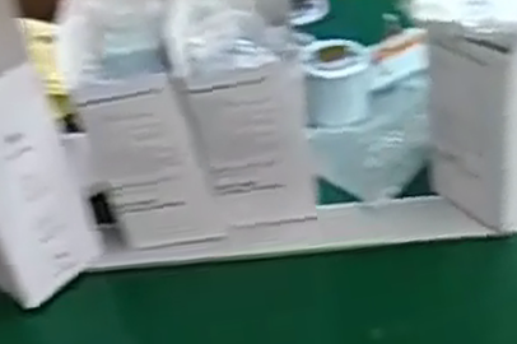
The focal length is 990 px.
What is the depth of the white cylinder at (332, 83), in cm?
82.2
